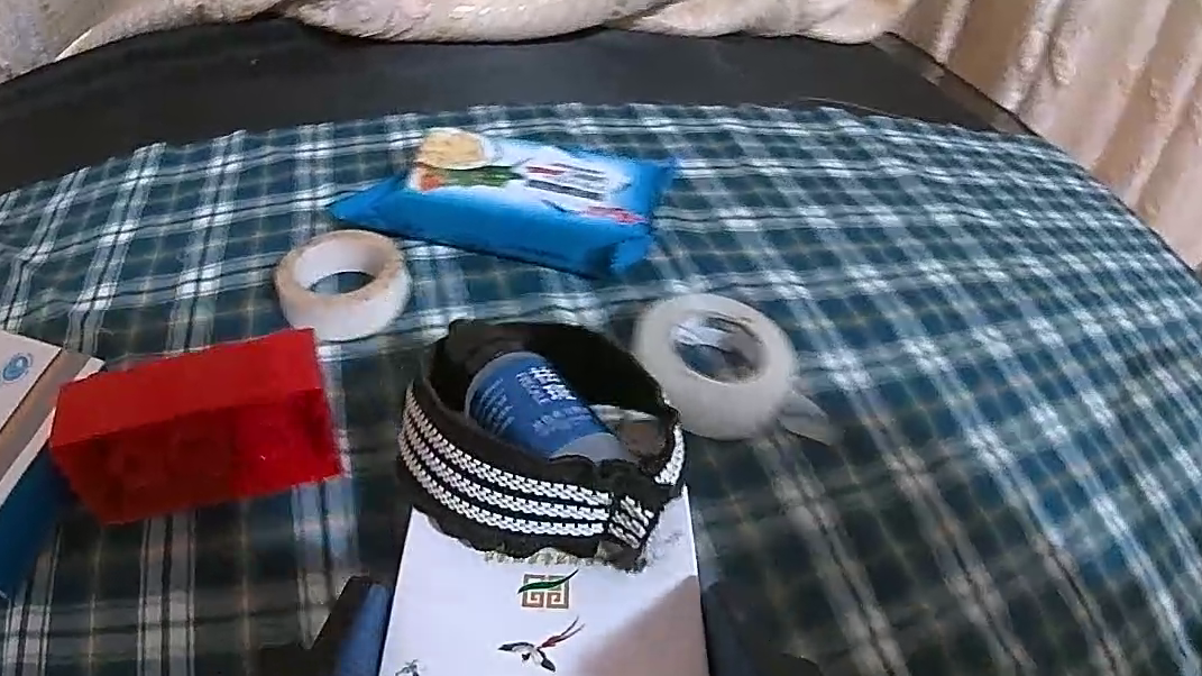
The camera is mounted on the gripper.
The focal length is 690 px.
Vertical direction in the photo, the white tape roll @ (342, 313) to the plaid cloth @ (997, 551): down.
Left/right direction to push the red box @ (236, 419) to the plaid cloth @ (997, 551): right.
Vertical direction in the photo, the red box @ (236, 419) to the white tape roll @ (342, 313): up.
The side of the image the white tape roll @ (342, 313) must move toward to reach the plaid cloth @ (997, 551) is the right.
